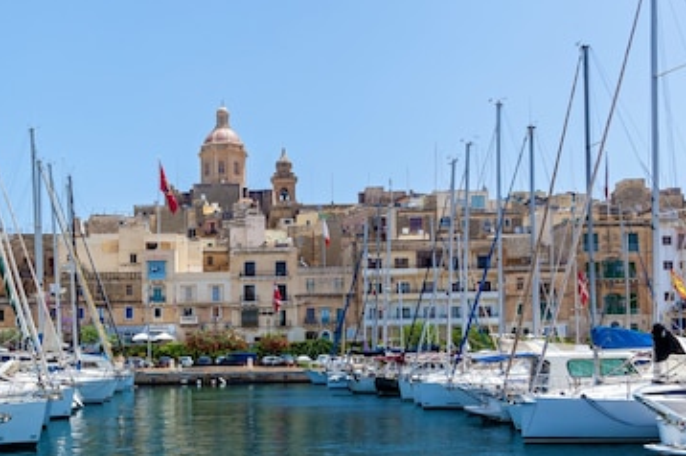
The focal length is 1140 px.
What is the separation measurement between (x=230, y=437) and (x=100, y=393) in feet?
55.7

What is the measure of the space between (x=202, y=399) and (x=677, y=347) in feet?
95.9

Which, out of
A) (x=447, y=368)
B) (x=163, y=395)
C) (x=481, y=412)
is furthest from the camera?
(x=163, y=395)

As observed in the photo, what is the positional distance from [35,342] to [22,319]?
4586 mm

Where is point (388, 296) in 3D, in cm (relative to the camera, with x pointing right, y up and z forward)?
(278, -424, 7120)

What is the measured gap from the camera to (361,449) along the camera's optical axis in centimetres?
3120

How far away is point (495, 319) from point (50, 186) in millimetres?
35805

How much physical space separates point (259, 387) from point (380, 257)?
16656 millimetres

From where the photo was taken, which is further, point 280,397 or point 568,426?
point 280,397

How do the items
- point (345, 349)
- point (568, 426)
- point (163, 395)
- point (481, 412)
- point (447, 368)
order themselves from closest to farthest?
point (568, 426) < point (481, 412) < point (447, 368) < point (163, 395) < point (345, 349)

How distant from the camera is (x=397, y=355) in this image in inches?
2468

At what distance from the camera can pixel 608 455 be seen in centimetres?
2817

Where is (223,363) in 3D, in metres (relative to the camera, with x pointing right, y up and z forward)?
(-8.05, -9.10, 76.06)

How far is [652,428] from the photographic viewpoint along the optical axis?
3004cm

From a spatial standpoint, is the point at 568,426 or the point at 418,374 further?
the point at 418,374

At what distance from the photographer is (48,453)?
29396 mm

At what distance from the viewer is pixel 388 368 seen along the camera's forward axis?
57.9m

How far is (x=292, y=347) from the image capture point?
79013 millimetres

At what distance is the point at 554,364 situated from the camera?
3462cm

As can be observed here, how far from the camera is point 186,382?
6917 cm

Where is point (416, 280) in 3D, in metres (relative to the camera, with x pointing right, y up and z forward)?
(5.15, -3.72, 80.62)

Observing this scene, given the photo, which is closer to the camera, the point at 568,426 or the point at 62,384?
the point at 568,426

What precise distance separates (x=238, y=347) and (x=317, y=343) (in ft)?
18.1
